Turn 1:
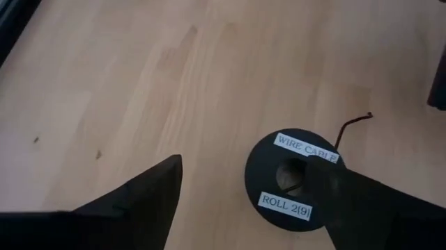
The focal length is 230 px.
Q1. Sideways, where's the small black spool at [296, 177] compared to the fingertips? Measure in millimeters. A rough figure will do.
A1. Right: 39mm.

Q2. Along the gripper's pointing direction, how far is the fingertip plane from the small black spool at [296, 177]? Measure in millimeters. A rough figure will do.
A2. 37mm.

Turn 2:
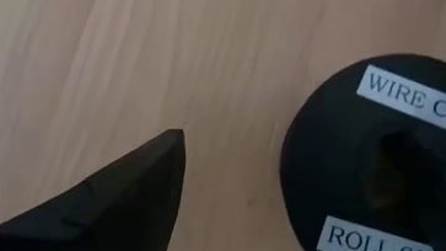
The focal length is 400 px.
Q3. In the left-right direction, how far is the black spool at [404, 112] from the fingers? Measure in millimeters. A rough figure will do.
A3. Right: 28mm.

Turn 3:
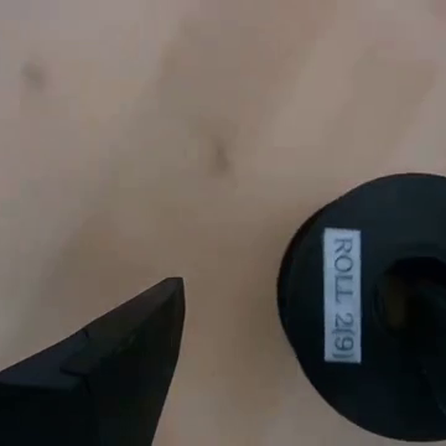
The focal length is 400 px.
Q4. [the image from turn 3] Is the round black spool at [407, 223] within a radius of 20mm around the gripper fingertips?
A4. No.

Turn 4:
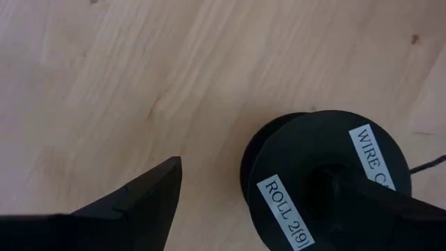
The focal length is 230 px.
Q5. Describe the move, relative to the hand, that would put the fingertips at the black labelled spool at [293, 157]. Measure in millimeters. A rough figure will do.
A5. Right: 17mm / up: 14mm / back: 17mm.

